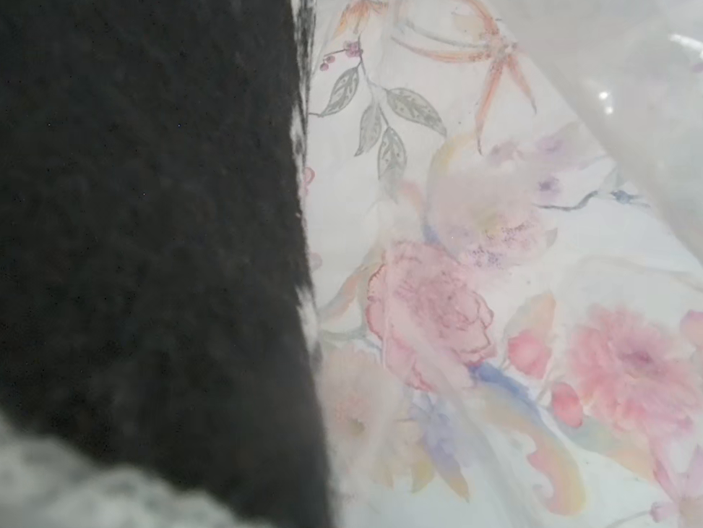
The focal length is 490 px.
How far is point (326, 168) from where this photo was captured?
2.025 feet

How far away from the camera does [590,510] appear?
0.55 meters

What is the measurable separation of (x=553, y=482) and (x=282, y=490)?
56.0 cm

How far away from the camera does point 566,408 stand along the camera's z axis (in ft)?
1.83

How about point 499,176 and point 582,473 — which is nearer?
point 582,473

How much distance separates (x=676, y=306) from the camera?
563 mm

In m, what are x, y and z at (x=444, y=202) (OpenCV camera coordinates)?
(0.101, -0.070, 0.598)

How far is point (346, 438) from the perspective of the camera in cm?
57.1

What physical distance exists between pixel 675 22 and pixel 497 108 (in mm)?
199

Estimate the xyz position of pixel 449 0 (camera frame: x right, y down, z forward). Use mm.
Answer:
(120, -318, 633)

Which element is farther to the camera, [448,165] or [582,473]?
[448,165]

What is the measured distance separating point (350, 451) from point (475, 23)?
50.0 centimetres

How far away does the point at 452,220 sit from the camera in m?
0.59

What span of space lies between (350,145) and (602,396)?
1.178 ft

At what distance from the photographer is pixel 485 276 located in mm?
583

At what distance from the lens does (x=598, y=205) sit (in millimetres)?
583

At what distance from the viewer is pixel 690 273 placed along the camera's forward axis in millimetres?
565

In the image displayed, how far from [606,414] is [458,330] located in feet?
0.48

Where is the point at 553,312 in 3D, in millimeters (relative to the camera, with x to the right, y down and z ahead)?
(201, 43, 572)

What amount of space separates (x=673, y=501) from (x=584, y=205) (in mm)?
266

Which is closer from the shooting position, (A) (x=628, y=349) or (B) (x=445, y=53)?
(A) (x=628, y=349)
